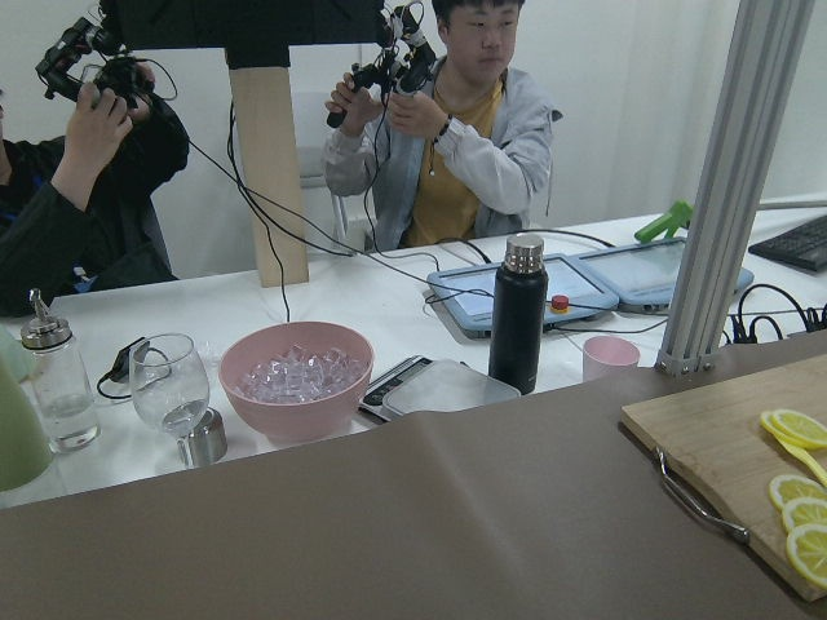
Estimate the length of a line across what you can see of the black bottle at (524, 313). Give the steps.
True size: about 6.7 cm
Edge pixels: (492, 310), (543, 315)
Apparent size = sqrt((543 - 492)^2 + (315 - 310)^2) = 51 px
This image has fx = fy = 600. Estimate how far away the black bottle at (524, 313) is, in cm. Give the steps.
Distance from the camera = focal length * true size / apparent size = 600 * 6.7 / 51 = 78.8 cm
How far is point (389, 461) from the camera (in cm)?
59.4
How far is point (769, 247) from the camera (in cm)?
129.1
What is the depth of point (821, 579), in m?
0.46
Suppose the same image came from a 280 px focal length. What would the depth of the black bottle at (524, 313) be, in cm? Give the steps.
Distance from the camera = focal length * true size / apparent size = 280 * 6.7 / 51 = 36.8 cm
